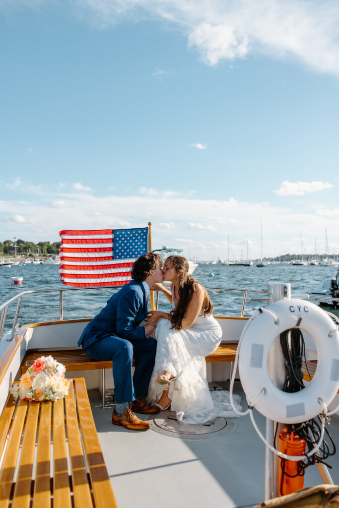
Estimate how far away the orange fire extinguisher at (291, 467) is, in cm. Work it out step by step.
Endpoints: (286, 427), (287, 494)
Actual span ≈ 29.8 cm
Span in pixels = √((287 - 286)² + (494 - 427)²) = 67 px
Focal length ≈ 380 px
Distance from the camera = focal length × actual span / span in pixels = 380 × 29.8 / 67 = 169.0 cm
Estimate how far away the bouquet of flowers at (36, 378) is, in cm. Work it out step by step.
Endpoints: (10, 388), (69, 388)
Actual span ≈ 38.5 cm
Span in pixels = 69 - 10 = 59 px
Distance from the camera = focal length × actual span / span in pixels = 380 × 38.5 / 59 = 248.0 cm
